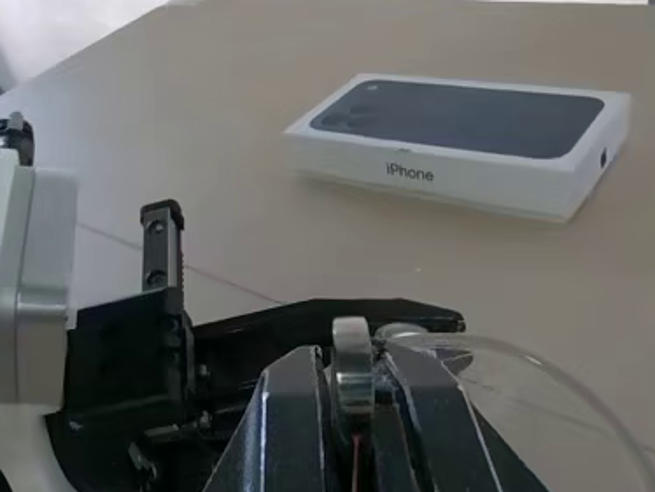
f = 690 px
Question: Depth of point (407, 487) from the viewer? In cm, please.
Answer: about 6.7 cm

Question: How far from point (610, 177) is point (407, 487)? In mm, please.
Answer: about 348 mm

